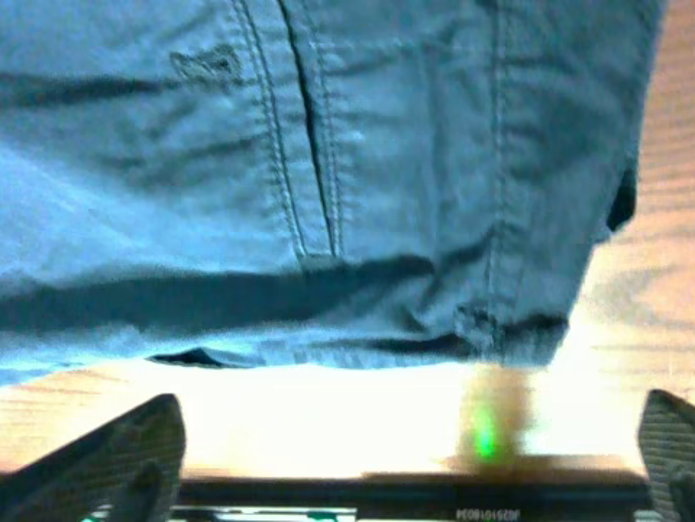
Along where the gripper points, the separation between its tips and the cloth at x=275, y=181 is 101 mm.
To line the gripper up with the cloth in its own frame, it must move 24 mm up.
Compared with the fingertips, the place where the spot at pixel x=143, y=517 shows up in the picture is lower.
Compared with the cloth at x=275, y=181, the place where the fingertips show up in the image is lower.
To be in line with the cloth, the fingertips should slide 51 mm left.
